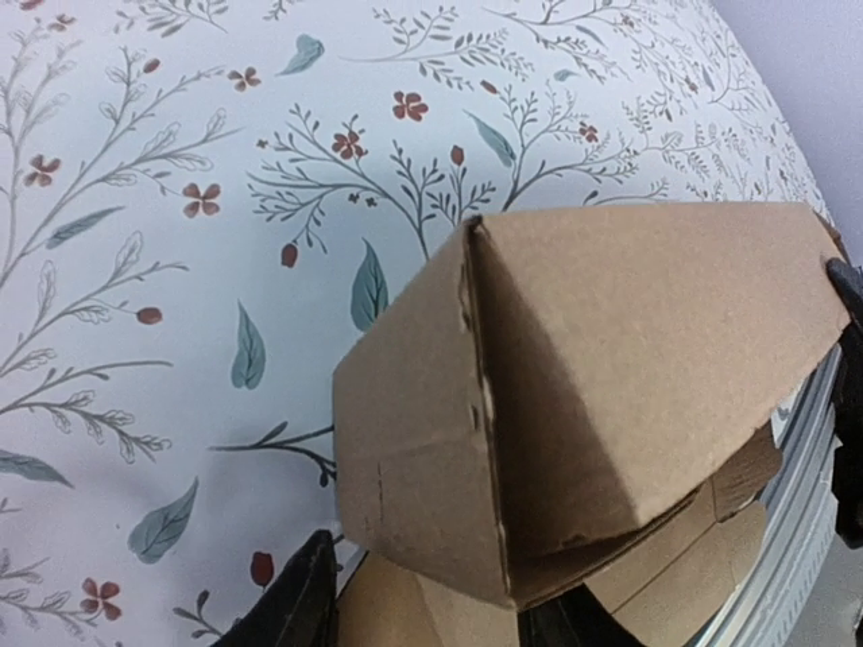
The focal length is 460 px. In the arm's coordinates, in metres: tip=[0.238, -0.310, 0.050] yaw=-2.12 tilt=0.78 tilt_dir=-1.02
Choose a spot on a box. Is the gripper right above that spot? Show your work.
Box: pixel (573, 364)
Where the gripper would land: (428, 554)
Offset right in the picture ≈ -0.001 m
Offset up in the picture ≈ 0.037 m
Picture right, in the arm's axes = (cos(yaw), sin(yaw)) = (cos(-2.12), sin(-2.12)) = (-0.522, -0.853)
Picture up, in the arm's axes = (-sin(yaw), cos(yaw)) = (0.853, -0.522)
Move = offset right × picture right + offset up × picture up = -0.001 × (-0.522, -0.853) + 0.037 × (0.853, -0.522) = (0.032, -0.018) m
New position = tip + move = (0.238, -0.310) + (0.032, -0.018) = (0.270, -0.328) m
Length of the move = √(0.032² + (-0.018)²) = 0.037 m
Lined up (within 0.02 m)? 0.037 ≥ 0.02, so no
